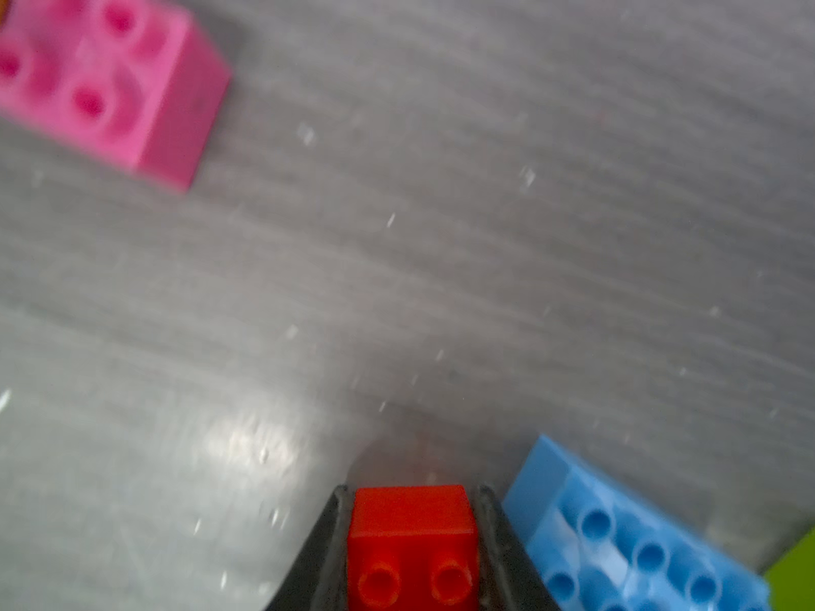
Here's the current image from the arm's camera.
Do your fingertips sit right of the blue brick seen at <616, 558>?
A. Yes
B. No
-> B. No
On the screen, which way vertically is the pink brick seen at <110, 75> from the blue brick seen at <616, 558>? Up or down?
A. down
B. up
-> B. up
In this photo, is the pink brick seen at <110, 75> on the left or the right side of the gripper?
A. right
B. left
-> B. left
